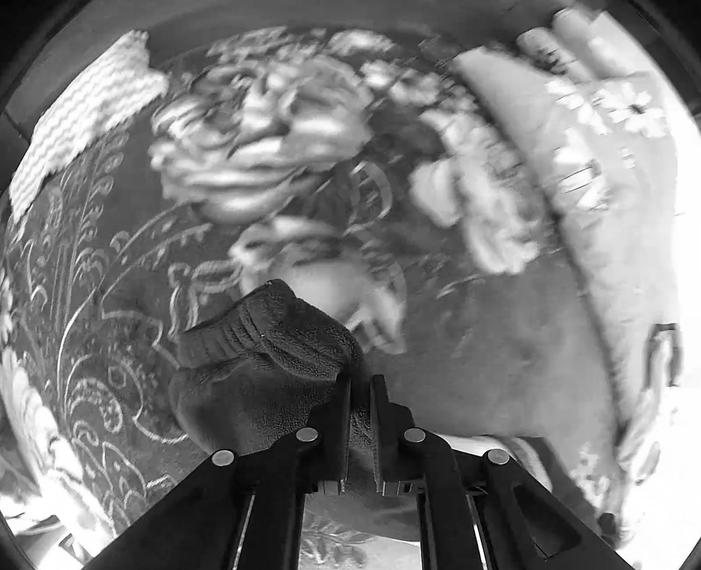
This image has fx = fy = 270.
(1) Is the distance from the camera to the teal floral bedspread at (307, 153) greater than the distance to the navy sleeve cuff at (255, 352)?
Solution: Yes.
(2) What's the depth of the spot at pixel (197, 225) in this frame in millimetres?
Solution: 162 mm.
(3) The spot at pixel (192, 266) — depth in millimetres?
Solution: 157 mm.
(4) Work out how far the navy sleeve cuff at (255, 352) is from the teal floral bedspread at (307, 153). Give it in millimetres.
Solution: 155 mm.
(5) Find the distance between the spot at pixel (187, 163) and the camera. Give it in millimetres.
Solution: 168 mm.
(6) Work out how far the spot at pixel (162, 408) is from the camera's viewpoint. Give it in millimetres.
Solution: 129 mm.
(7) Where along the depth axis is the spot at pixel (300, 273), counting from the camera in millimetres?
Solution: 177 mm.
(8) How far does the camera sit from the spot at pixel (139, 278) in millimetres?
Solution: 143 mm.
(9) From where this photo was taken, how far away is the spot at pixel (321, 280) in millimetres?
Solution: 179 mm.
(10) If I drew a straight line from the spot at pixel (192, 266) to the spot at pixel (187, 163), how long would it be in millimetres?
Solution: 85 mm.
